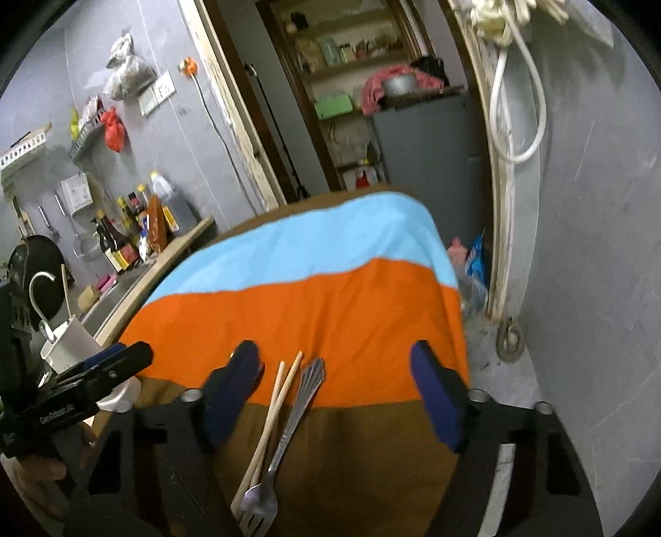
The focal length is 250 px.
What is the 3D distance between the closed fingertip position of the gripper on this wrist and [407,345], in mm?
89

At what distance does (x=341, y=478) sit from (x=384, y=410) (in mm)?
56

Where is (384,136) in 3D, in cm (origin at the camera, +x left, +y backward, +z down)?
(-20.4, -87.1, -55.6)

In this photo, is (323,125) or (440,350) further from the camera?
(323,125)

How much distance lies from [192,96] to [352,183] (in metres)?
1.521

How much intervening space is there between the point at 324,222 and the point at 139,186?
2.732 feet

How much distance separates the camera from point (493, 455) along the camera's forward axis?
0.046 metres

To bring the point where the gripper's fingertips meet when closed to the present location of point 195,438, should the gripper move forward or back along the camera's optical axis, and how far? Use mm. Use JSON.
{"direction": "back", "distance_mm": 77}

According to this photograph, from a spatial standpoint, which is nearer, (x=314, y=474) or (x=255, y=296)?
(x=314, y=474)

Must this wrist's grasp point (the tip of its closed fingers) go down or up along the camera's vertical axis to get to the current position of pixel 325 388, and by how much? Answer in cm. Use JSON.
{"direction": "down", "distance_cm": 4.9}

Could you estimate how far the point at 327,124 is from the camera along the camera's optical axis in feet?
5.496

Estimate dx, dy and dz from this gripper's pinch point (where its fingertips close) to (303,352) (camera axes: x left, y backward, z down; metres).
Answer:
(0.026, -0.090, 0.029)

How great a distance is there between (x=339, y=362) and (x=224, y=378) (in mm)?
131

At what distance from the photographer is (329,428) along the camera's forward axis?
0.156 meters

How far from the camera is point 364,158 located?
5.670ft

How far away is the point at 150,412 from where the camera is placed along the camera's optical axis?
2.39 inches

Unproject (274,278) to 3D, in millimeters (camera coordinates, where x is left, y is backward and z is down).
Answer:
(74, -319, 0)

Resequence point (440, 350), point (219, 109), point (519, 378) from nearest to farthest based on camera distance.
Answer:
1. point (440, 350)
2. point (219, 109)
3. point (519, 378)

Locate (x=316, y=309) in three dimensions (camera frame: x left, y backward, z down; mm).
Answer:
(16, -254, 31)

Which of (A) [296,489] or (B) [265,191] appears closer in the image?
(A) [296,489]

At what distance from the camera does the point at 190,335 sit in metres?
0.287

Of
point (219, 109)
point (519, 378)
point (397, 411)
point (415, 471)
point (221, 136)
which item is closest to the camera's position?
point (415, 471)

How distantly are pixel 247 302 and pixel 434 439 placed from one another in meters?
0.251

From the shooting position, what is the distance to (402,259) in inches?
10.52

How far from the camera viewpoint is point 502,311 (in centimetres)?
86.9

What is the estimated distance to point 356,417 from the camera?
0.517 feet

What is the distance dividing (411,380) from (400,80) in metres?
1.316
